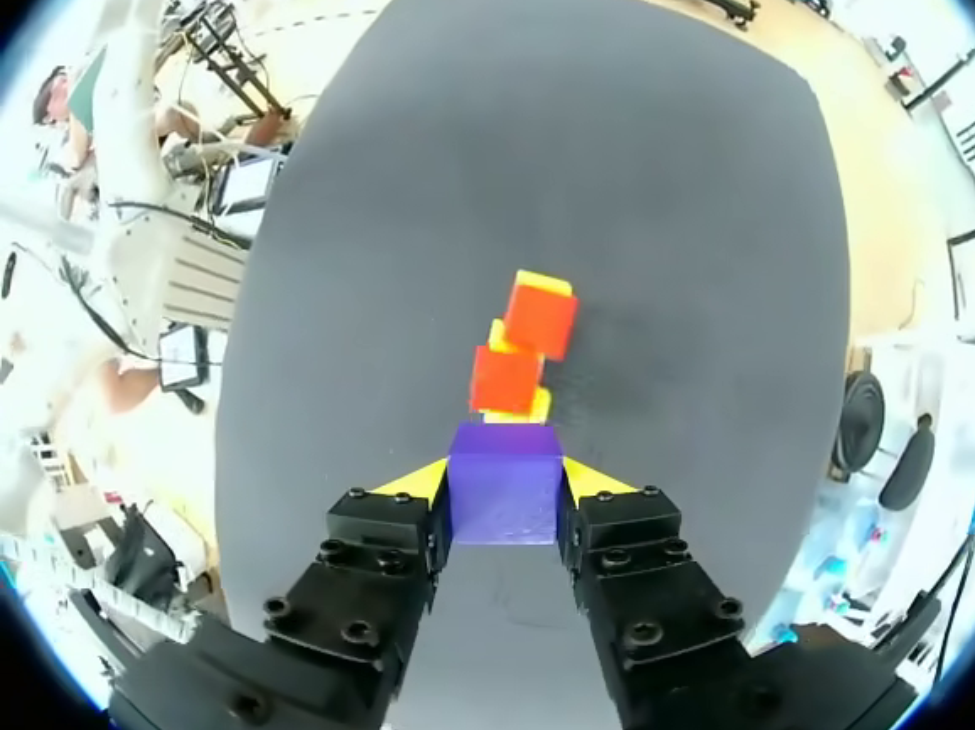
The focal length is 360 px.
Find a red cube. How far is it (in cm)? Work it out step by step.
Location: (503, 386)
Edges: (473, 377), (537, 386)
Apparent span = sqrt((537 - 473)**2 + (386 - 377)**2) = 65 px
Real span ~ 2.9 cm
Depth = focal length * real span / apparent span = 360 * 2.9 / 65 = 16.1 cm
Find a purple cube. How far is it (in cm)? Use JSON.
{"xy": [503, 471], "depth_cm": 9.2}
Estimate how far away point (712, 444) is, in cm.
27.7
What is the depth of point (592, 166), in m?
0.300
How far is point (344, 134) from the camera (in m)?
0.305
